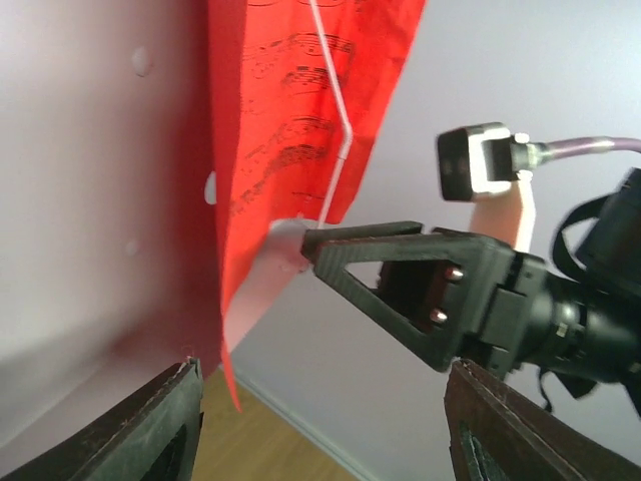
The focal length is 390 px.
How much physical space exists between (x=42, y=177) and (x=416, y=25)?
0.573 ft

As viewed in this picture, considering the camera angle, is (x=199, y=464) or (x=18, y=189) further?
(x=199, y=464)

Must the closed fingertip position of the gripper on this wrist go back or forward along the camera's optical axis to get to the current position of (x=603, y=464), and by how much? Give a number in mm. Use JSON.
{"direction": "back", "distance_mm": 44}

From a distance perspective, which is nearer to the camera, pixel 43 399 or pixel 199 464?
pixel 43 399

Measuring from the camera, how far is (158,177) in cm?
14.8

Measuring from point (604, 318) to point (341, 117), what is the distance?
0.601 ft

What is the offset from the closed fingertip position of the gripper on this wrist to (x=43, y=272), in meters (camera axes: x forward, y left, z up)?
(0.020, 0.082, 0.026)

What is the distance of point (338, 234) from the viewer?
0.23 meters

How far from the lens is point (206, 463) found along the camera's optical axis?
2.001 ft

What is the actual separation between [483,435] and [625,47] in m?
0.55

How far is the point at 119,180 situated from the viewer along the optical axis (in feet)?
0.43

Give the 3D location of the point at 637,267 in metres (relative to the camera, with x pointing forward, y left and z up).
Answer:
(0.198, -0.162, -0.011)

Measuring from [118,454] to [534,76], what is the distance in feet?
1.88

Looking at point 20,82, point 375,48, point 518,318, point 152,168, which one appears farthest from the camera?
point 375,48

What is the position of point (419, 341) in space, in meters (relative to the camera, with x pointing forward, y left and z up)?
(0.183, -0.047, -0.045)

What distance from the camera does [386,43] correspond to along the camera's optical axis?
19.9 centimetres

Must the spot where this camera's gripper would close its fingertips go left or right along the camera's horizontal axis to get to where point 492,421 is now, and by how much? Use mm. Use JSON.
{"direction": "right", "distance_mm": 30}

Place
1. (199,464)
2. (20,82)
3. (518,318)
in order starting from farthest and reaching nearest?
(199,464)
(518,318)
(20,82)

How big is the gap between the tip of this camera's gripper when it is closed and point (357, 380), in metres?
0.65

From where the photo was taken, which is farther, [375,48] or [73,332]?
[375,48]

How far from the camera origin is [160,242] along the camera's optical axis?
0.16m

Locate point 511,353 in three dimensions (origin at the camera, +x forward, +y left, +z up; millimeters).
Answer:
(181, -89, -50)

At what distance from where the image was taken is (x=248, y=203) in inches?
7.92

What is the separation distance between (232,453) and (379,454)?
269mm

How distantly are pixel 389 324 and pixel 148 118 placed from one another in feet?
0.43

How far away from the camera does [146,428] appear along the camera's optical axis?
0.07 metres

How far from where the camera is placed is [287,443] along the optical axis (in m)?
0.70
